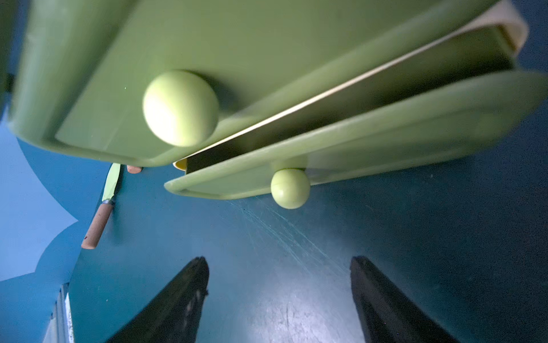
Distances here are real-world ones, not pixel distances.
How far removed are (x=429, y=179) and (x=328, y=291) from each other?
0.305 feet

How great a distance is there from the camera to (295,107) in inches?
2.92

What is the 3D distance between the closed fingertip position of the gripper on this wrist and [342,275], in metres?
0.061

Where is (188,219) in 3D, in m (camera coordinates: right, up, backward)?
(-0.107, -0.066, -0.244)

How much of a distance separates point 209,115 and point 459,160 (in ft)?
0.438

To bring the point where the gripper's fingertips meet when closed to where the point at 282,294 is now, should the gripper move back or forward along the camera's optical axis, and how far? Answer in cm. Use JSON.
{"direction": "forward", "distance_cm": 5.5}

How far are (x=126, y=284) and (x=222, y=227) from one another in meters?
0.232

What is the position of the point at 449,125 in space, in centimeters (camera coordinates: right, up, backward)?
(6.4, 1.3, -6.9)

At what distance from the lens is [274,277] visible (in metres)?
0.157

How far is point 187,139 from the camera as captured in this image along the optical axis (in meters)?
0.060

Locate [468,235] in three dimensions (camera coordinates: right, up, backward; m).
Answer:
(0.101, -0.035, -0.099)

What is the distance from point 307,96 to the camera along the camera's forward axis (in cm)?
6.7

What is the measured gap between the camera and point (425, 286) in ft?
0.343

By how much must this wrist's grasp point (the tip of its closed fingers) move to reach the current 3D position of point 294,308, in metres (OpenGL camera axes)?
(0.015, -0.050, -0.047)

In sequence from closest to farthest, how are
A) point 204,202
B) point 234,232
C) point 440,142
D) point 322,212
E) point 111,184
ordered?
point 440,142 < point 322,212 < point 234,232 < point 204,202 < point 111,184

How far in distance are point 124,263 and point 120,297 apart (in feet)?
0.151

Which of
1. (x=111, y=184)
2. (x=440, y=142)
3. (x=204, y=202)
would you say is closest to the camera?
(x=440, y=142)

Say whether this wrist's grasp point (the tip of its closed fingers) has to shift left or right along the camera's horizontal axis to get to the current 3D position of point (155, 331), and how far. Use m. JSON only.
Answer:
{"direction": "left", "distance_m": 0.035}

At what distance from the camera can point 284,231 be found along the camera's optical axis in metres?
0.162

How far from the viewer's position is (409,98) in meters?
0.062

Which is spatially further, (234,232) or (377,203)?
(234,232)

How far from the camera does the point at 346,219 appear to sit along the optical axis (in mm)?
135

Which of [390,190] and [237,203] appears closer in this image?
[390,190]

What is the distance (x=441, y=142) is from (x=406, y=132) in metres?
0.025

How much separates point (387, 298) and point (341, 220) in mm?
69

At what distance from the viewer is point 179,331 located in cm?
7.7

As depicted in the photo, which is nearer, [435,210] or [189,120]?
[189,120]
